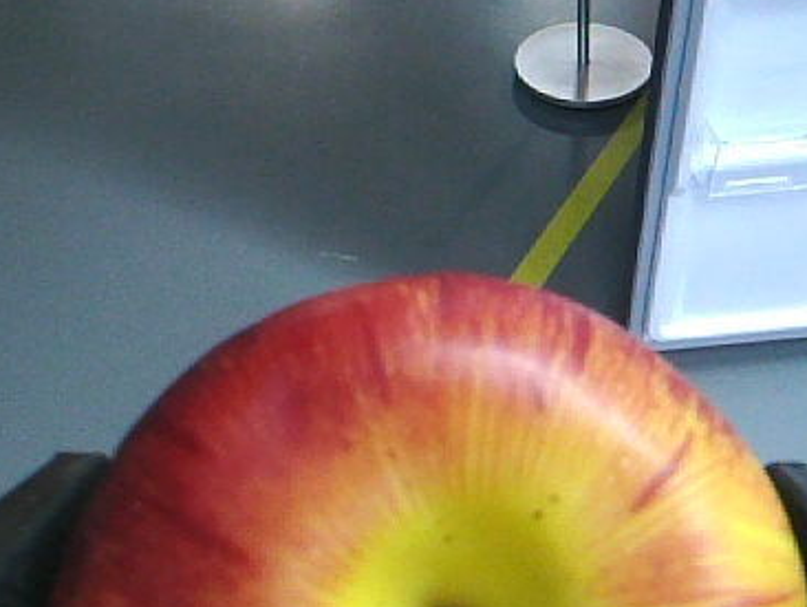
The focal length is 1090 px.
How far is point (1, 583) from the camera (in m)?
0.09
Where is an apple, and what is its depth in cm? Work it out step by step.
Location: (433, 563)
Endpoints: (71, 551), (797, 551)
Apparent size = 797 - 71 = 726 px
Actual size ~ 6.4 cm
Distance from the camera = focal length * actual size / apparent size = 1090 * 6.4 / 726 = 9.6 cm
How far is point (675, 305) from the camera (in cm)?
149.9
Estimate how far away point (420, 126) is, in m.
2.05
